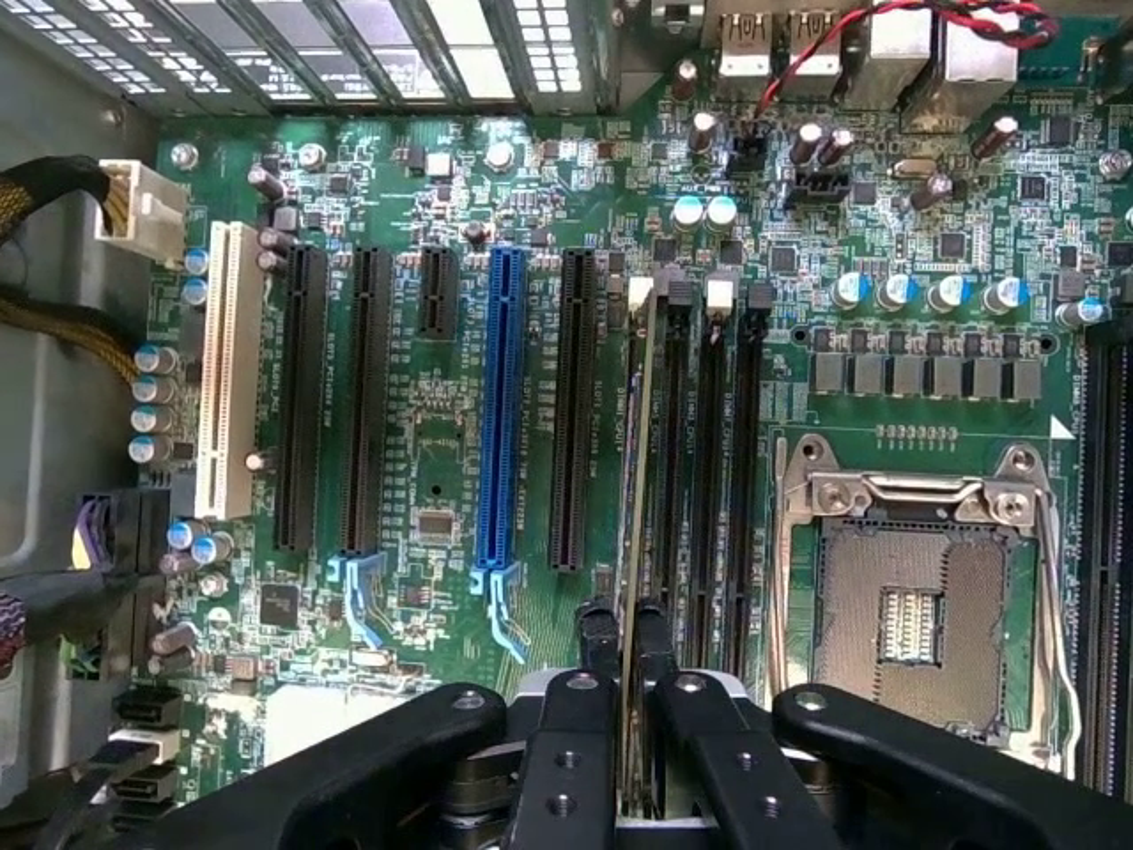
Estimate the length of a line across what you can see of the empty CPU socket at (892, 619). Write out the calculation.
Physical size ≈ 4.8 cm
Edge pixels: (818, 614), (1002, 628)
Size in the image = √((1002 - 818)² + (628 - 614)²) = 185 px
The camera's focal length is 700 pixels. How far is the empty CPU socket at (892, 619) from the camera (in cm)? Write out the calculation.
Distance = focal length · physical size / size in the image = 700 · 4.8 / 185 = 18.2 cm
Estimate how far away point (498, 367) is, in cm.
19.5
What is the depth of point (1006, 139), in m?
0.182
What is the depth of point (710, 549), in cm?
19.5
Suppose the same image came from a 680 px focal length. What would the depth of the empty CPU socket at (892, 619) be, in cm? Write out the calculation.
Distance = focal length · physical size / size in the image = 680 · 4.8 / 185 = 17.6 cm
